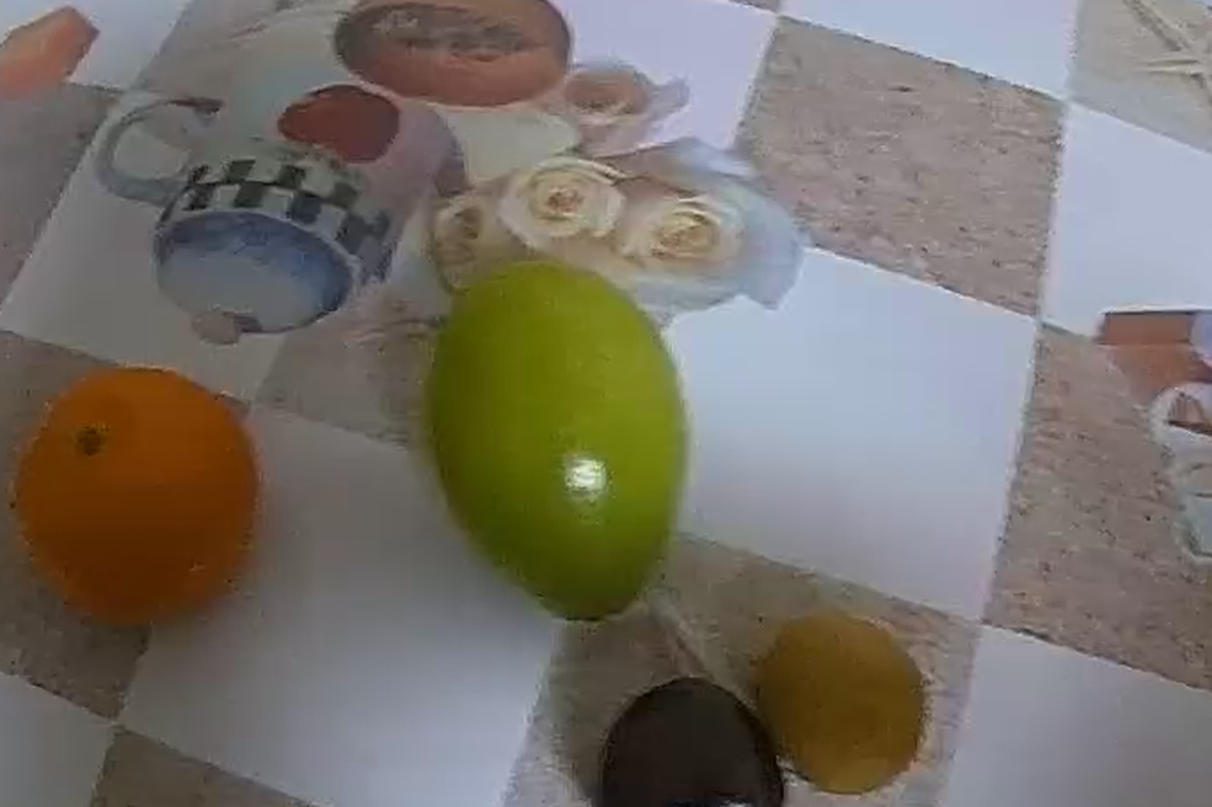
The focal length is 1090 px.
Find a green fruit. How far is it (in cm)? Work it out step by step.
Position in the image: (557, 425)
Edge pixels: (524, 587), (586, 273)
Apparent size = √((586 - 524)² + (587 - 273)²) = 320 px
Real size ≈ 4.6 cm
Distance from the camera = focal length · real size / apparent size = 1090 · 4.6 / 320 = 15.7 cm
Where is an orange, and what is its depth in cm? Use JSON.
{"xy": [132, 498], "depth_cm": 14.3}
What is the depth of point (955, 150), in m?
0.21
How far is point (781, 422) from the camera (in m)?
0.18
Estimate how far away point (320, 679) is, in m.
0.17
